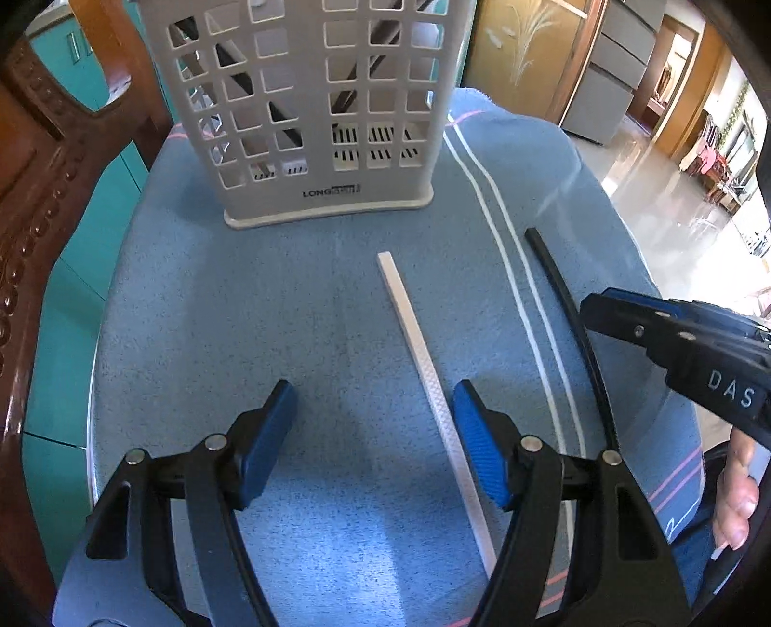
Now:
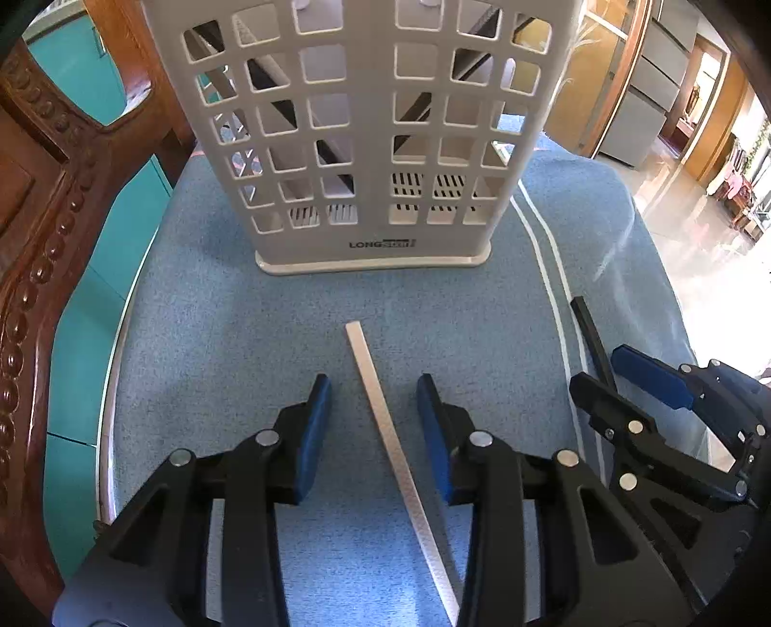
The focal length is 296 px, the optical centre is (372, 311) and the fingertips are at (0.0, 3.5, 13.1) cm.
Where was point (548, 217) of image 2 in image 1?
[487, 164]
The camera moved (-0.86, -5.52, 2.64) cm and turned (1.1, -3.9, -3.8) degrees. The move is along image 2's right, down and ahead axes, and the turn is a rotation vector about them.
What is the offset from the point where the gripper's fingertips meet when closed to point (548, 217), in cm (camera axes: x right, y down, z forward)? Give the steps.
Match in image 1: (487, 164)
Lens distortion: too large to triangulate
Estimated depth ~ 16.7 cm
Right of the camera ~ 11.8 cm
Down from the camera ~ -6.3 cm
Offset = (right, down, depth) - fingertips = (11.8, -6.3, 16.7) - (0.0, 3.5, 13.1) = (11.8, -9.8, 3.6) cm
Between the fingers? no
